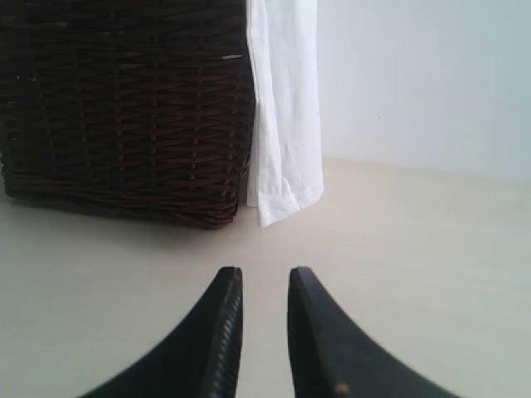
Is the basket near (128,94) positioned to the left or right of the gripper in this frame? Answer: Left
